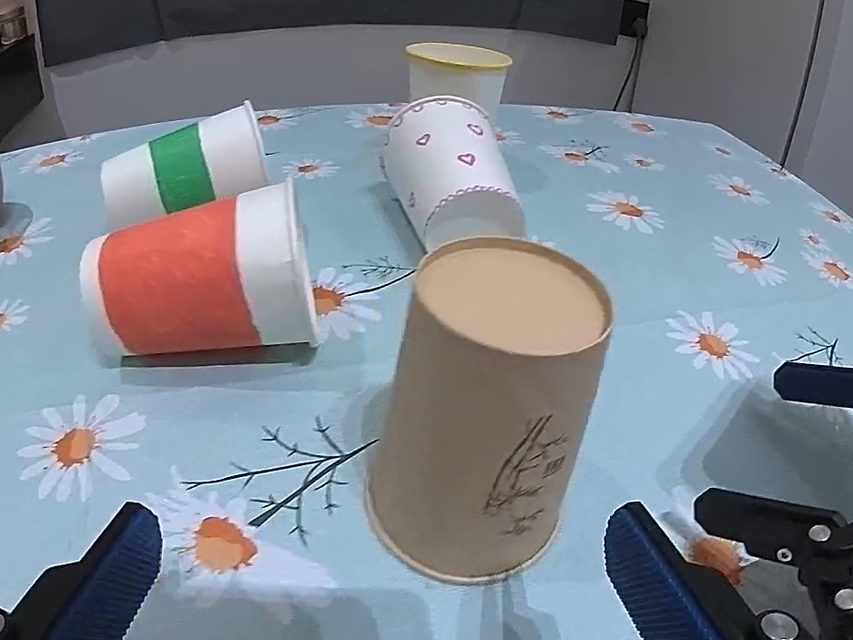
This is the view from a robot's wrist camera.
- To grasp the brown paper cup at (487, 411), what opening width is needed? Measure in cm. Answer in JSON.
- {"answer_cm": 5.1}
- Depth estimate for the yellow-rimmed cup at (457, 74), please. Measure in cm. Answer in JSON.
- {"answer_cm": 31.9}
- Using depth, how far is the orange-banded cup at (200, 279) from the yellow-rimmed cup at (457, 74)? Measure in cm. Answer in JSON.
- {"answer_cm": 22.4}
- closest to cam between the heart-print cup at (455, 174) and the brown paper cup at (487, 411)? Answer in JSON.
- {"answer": "brown paper cup"}
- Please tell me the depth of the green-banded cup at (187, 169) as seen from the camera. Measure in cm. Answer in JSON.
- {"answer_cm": 26.9}
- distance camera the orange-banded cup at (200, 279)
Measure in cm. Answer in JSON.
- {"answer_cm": 19.5}
